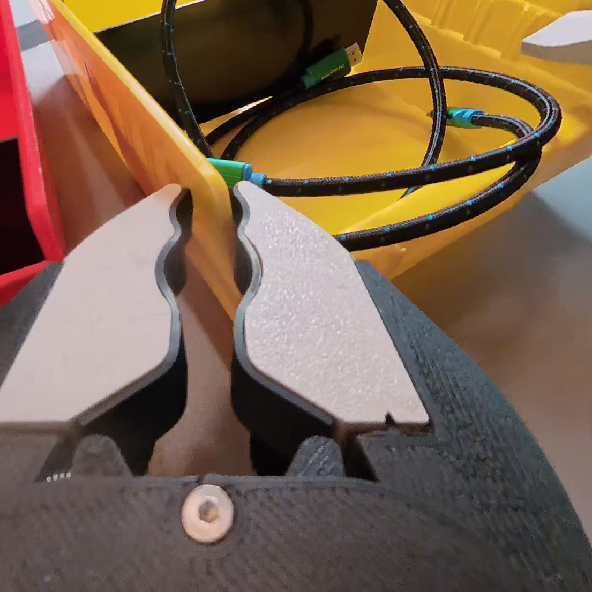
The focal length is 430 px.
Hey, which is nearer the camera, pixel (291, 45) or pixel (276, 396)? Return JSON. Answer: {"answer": "pixel (276, 396)"}
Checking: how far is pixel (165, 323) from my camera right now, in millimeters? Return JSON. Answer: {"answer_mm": 78}
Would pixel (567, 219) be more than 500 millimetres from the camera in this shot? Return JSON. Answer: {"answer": false}
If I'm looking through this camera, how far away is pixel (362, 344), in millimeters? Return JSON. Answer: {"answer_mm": 82}
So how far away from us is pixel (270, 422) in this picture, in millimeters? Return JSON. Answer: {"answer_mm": 77}
